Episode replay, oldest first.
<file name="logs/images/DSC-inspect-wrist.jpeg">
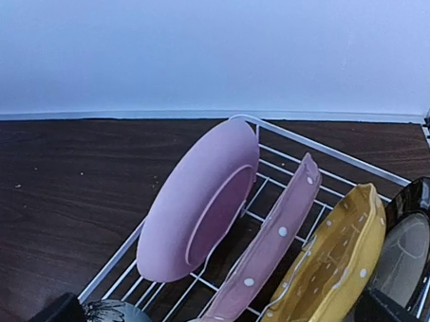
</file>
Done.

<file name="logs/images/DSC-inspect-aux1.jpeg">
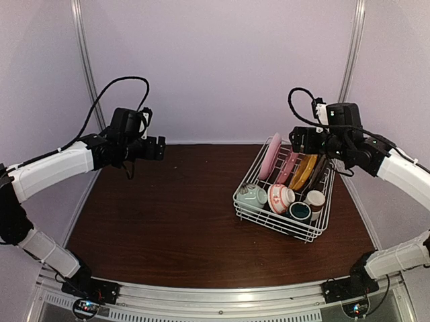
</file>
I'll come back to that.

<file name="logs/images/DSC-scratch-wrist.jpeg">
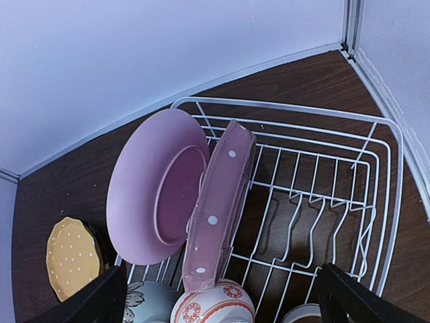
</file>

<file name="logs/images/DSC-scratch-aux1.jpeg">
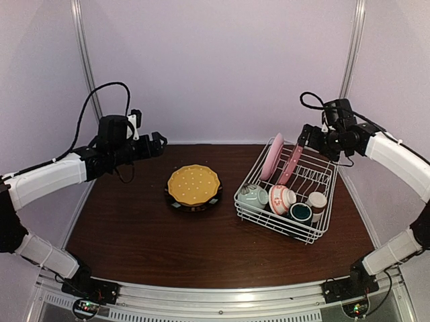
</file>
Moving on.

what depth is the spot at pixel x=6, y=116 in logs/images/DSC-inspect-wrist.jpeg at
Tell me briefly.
Roughly 0.670 meters from the viewpoint.
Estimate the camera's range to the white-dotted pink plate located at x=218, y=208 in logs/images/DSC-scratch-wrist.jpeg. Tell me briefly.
Somewhere near 0.160 meters.
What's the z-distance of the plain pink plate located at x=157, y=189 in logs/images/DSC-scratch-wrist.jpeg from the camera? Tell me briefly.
0.209 meters.
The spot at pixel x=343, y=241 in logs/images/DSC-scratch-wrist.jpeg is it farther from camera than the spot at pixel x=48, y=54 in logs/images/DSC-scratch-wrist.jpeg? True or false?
False.
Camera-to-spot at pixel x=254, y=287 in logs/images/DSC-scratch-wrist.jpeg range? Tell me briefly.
About 0.295 meters.
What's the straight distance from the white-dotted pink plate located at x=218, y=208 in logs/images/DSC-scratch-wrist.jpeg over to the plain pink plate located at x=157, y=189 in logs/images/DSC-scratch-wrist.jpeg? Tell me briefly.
Looks like 0.075 meters.
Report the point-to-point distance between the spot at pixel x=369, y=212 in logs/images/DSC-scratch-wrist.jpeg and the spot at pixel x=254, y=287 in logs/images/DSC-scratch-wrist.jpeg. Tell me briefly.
They're about 0.203 meters apart.
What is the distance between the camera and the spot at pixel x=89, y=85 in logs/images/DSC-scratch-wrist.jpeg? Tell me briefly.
0.426 meters or so.
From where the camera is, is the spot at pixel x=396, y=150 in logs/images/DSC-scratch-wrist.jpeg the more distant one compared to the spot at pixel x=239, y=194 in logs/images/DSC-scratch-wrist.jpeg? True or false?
True.
